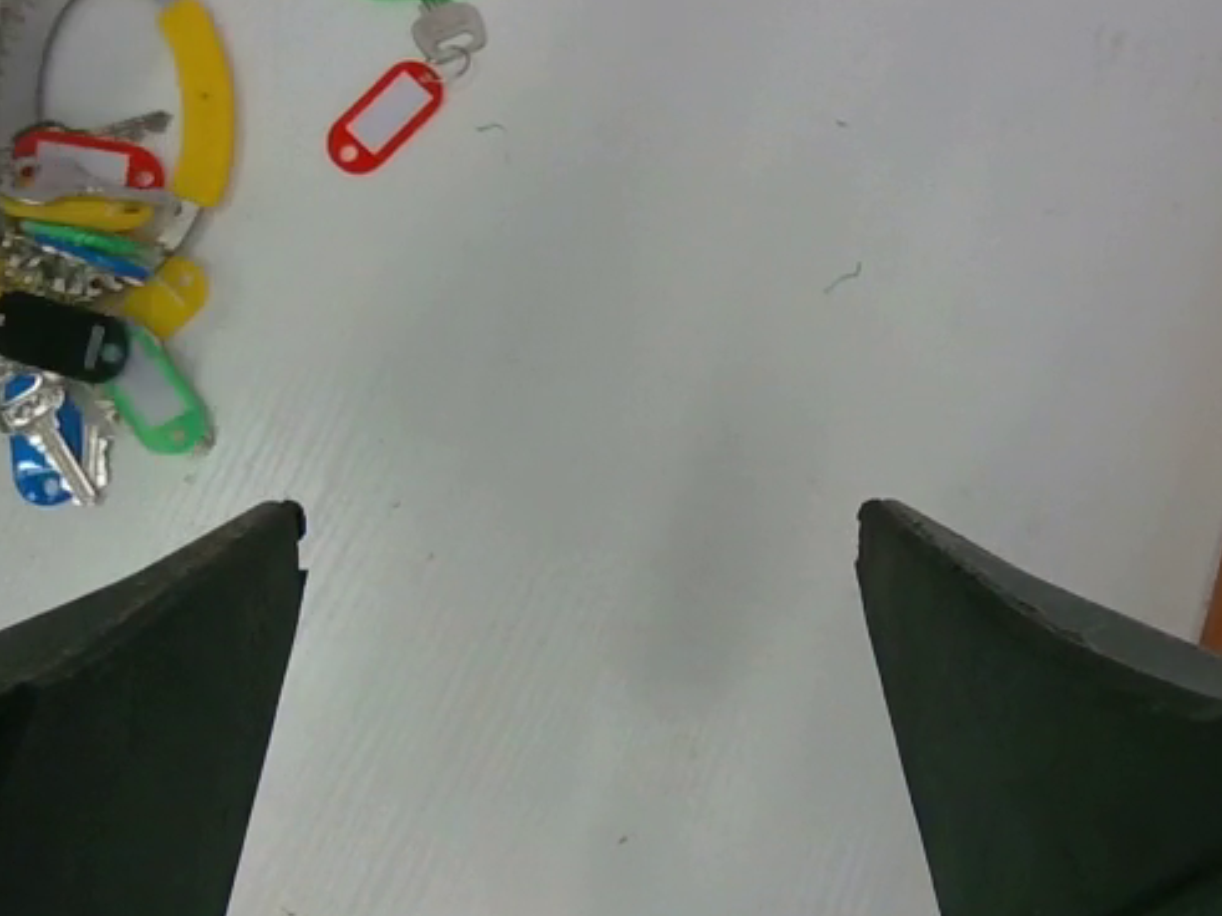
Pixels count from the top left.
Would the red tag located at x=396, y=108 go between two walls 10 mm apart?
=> no
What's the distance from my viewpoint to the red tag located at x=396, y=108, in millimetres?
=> It's about 341 mm away.
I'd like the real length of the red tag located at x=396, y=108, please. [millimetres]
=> 47 mm.
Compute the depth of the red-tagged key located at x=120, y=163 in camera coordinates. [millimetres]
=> It's roughly 337 mm from the lens.
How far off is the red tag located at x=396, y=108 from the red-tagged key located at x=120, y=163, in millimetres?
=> I'd say 98 mm.
